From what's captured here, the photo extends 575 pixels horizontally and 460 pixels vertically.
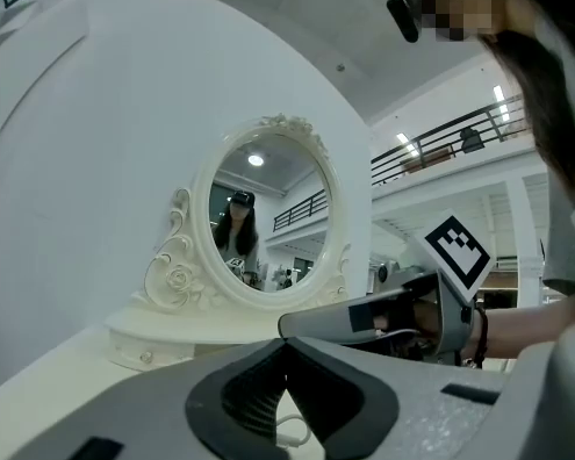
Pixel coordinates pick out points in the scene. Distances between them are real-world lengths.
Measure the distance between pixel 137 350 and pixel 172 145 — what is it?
52.1cm

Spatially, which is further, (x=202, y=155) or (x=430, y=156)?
(x=430, y=156)

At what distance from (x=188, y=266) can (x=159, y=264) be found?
0.072m

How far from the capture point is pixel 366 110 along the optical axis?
3.885 m

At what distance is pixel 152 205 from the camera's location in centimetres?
40.1

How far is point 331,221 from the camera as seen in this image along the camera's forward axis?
2.291 ft

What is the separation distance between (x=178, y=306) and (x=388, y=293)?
0.449 metres

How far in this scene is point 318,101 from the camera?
816 millimetres

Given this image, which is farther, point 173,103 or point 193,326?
point 173,103

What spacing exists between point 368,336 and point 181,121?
2.189 ft

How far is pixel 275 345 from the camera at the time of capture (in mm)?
89

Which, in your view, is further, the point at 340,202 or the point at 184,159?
the point at 340,202

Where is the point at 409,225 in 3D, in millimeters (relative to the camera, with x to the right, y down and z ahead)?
(2636, -145, 3411)

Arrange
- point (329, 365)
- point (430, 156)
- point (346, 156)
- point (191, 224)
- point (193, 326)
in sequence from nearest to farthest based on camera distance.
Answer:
point (329, 365), point (193, 326), point (191, 224), point (346, 156), point (430, 156)

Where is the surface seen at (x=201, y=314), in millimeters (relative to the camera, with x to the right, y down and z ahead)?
(-221, 212, 388)

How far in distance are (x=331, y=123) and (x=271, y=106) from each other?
0.344 m

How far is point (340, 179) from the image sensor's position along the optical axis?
0.749 meters

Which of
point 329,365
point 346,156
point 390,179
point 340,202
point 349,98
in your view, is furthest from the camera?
point 349,98

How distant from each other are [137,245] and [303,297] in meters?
0.506

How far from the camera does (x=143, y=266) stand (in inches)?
14.22

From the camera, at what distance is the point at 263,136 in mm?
619

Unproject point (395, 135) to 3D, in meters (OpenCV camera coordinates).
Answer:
(3.055, -2.770, 4.381)

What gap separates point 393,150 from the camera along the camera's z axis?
10.739 feet
